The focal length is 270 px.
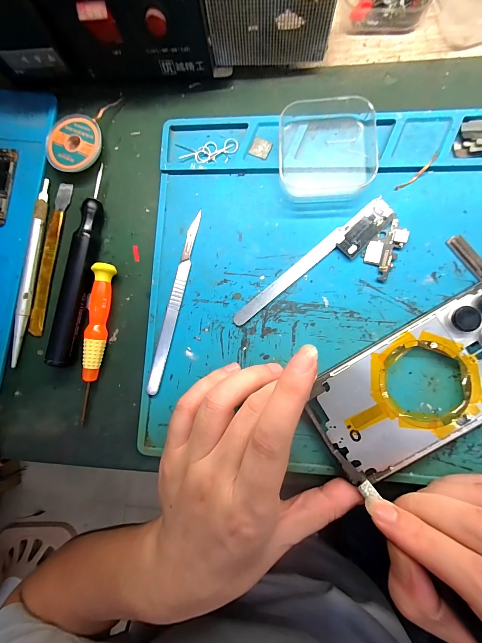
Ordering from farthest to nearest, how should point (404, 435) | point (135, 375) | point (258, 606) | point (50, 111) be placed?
point (258, 606) → point (50, 111) → point (135, 375) → point (404, 435)

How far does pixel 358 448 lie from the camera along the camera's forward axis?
16.8cm

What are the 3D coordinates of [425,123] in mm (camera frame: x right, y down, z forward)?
(127, -137, 186)

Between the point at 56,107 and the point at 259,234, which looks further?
the point at 56,107

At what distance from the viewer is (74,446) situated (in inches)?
7.84

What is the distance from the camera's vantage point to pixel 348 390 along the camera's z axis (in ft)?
0.568

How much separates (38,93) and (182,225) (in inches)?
6.41

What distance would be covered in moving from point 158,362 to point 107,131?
0.187 m

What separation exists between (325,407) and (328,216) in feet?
0.432

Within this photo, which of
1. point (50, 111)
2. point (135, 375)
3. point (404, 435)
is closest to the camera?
point (404, 435)

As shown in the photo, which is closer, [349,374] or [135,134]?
[349,374]

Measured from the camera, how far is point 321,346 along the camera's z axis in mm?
184

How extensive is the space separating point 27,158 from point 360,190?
0.256m

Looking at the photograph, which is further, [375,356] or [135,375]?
[135,375]

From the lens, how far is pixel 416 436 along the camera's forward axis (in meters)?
0.165

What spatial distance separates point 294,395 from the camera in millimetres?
126

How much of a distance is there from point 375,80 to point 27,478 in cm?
139.4

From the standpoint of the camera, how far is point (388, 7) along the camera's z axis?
0.632 feet

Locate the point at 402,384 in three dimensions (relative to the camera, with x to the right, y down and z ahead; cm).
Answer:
(10.6, 4.1, 17.6)

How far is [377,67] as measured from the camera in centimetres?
20.0

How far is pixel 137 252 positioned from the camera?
20.5 centimetres

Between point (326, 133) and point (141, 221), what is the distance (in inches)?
5.87

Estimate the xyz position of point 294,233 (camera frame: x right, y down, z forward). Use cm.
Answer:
(3.8, -6.3, 19.3)
